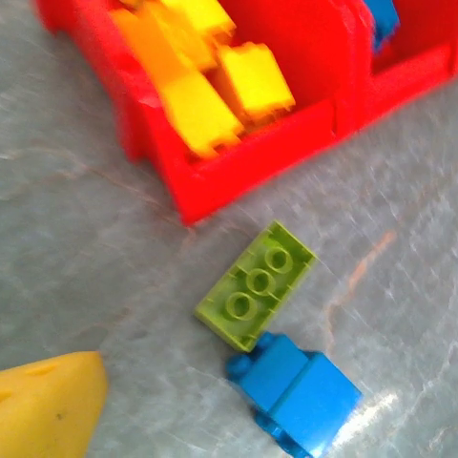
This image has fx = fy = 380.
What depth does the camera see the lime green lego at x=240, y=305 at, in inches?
around 7.6 in
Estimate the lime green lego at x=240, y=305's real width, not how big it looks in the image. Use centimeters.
around 3.2 cm
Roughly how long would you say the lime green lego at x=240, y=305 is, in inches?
around 2.5 in
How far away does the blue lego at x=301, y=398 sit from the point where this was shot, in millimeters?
around 174 mm
